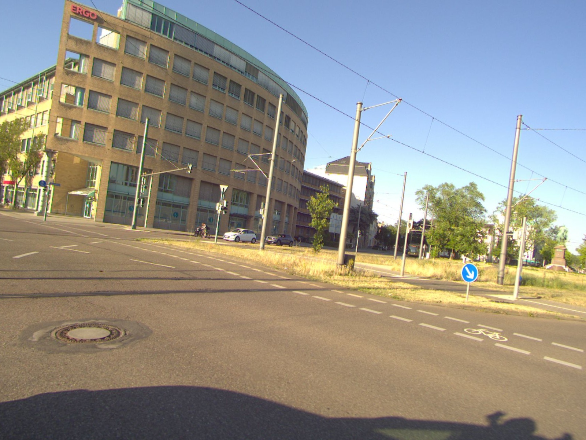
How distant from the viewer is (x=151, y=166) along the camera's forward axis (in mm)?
43257

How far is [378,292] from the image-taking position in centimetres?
1182

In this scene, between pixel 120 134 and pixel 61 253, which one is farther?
pixel 120 134

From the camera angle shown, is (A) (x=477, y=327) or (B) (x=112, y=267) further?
(B) (x=112, y=267)

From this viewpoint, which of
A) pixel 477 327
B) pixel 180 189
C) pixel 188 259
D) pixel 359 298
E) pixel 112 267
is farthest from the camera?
pixel 180 189

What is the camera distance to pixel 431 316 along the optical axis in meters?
8.75

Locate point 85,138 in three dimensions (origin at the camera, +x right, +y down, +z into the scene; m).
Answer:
(-22.91, -8.69, 39.60)

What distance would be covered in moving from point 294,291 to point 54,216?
42267 millimetres

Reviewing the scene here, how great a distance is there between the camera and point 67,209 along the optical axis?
158 ft

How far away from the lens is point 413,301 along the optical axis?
10.7 metres

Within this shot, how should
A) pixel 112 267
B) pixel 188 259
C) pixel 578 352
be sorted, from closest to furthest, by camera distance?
pixel 578 352 → pixel 112 267 → pixel 188 259

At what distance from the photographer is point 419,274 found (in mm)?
22292

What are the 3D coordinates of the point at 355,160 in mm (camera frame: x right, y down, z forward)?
(2717, -2469, 15818)

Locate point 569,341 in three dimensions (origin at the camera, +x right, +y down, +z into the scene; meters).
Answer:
(6.14, 2.60, 8.09)

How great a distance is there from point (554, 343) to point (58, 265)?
36.7 ft

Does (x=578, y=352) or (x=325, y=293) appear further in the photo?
(x=325, y=293)

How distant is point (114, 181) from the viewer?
4461 centimetres

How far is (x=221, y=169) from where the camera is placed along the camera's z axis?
50.3 m

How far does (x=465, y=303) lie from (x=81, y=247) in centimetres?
1325

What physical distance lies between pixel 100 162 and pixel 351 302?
42.4 metres

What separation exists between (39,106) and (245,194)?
33.1 metres

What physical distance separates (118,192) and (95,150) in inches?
197

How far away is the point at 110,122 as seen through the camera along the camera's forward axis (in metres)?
40.7
